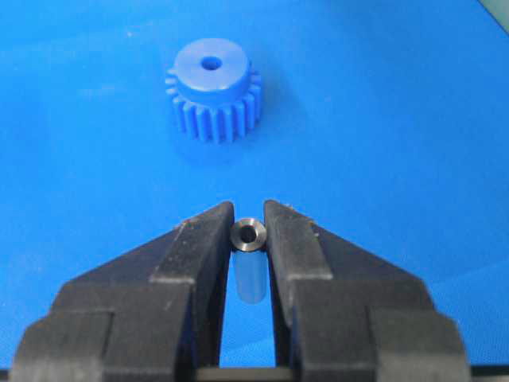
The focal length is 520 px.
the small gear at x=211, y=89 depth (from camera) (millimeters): 312
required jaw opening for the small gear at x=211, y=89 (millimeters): 61
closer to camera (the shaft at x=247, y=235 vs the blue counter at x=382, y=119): shaft
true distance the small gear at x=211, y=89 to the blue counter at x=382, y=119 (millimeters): 124
